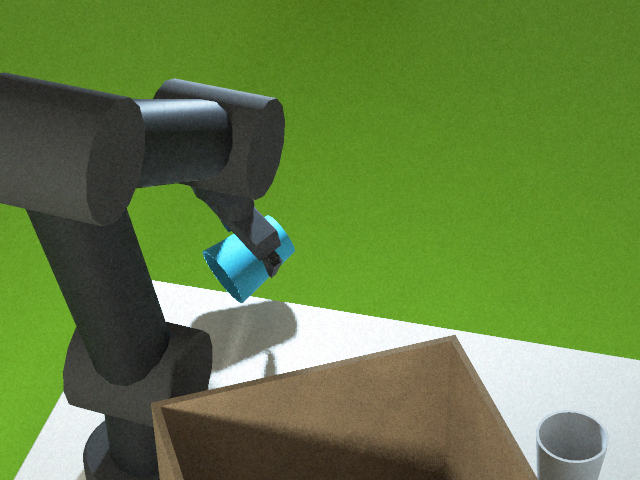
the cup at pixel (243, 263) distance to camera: 1.73 m
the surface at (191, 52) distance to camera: 3.46 m
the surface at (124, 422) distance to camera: 1.50 m
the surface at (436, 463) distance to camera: 1.53 m
